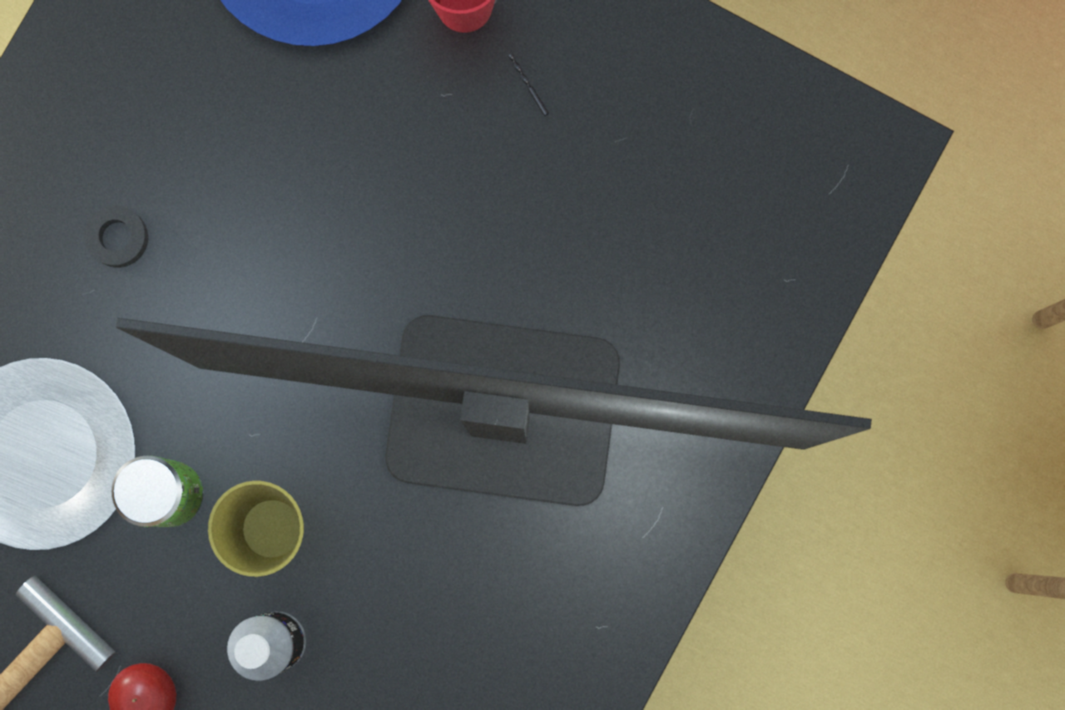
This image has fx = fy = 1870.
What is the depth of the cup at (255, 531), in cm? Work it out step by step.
Real span ≈ 8.9 cm
Opposite edges: (255, 481), (255, 575)
Span in the image = 575 − 481 = 94 px
Depth = focal length × real span ÷ span in the image = 1870 × 8.9 ÷ 94 = 177.1 cm
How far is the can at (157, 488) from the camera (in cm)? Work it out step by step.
Real span ≈ 6.4 cm
Opposite edges: (157, 457), (157, 526)
Span in the image = 526 − 457 = 69 px
Depth = focal length × real span ÷ span in the image = 1870 × 6.4 ÷ 69 = 173.4 cm
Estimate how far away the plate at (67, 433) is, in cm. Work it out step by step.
Real span ≈ 18.1 cm
Opposite edges: (67, 362), (67, 544)
Span in the image = 544 − 362 = 182 px
Depth = focal length × real span ÷ span in the image = 1870 × 18.1 ÷ 182 = 186.0 cm
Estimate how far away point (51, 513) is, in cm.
185.8
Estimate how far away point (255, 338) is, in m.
1.437
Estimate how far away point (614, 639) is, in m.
1.851
